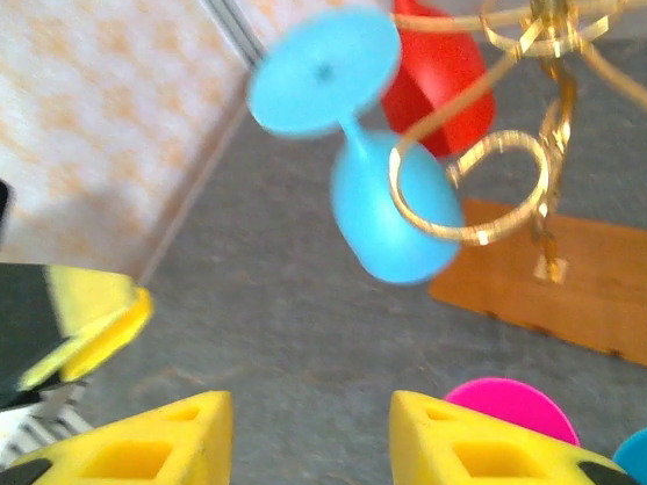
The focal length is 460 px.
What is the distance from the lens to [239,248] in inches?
25.65

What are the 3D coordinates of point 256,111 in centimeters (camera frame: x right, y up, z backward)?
(-3.2, 6.1, -21.1)

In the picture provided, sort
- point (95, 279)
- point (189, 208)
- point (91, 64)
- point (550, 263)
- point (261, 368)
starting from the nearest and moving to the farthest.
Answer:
1. point (95, 279)
2. point (550, 263)
3. point (261, 368)
4. point (91, 64)
5. point (189, 208)

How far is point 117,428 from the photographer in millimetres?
73

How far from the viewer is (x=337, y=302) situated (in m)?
0.545

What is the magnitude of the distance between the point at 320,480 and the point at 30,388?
0.319 metres

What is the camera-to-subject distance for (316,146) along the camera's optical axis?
0.686 metres

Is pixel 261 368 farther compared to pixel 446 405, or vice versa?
pixel 261 368

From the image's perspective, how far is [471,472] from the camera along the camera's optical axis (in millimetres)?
73

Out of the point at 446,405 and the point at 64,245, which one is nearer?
the point at 446,405

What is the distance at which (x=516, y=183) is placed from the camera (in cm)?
52.4

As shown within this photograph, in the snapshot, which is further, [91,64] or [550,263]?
[91,64]

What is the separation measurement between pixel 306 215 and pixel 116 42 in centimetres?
38.7

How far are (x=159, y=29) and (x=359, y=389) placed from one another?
24.65 inches

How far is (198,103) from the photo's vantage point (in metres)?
0.809

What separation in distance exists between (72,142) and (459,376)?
59.8 cm

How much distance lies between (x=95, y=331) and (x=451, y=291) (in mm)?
354

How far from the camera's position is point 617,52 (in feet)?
1.810

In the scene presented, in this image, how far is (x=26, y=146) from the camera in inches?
23.23

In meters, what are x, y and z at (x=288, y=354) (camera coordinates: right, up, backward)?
(-0.042, -0.133, -0.539)

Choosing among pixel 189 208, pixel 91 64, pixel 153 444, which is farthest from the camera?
pixel 189 208

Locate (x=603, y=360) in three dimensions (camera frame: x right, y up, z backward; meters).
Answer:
(0.250, -0.105, -0.408)

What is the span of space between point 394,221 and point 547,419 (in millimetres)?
151
